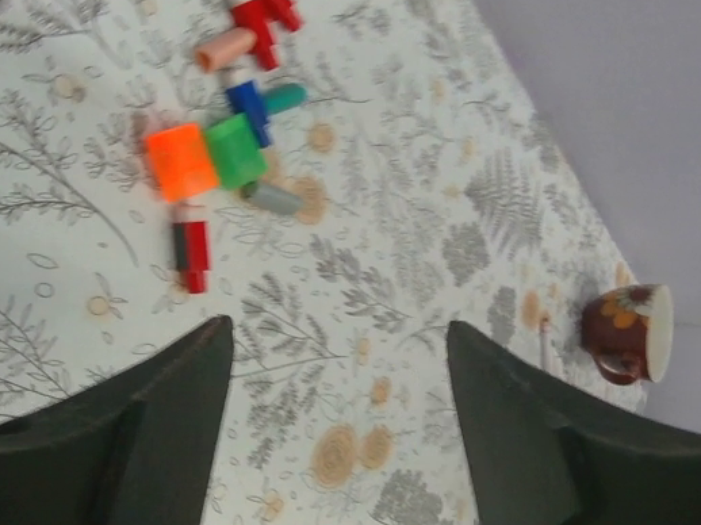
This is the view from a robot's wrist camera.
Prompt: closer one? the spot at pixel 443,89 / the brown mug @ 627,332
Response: The spot at pixel 443,89

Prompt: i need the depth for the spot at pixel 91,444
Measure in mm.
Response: 67 mm

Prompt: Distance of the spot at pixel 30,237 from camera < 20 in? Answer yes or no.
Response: Yes

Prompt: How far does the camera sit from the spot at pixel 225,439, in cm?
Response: 27.0 cm

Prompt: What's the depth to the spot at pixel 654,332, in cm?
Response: 61.6 cm

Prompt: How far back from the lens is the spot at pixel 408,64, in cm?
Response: 37.2 cm

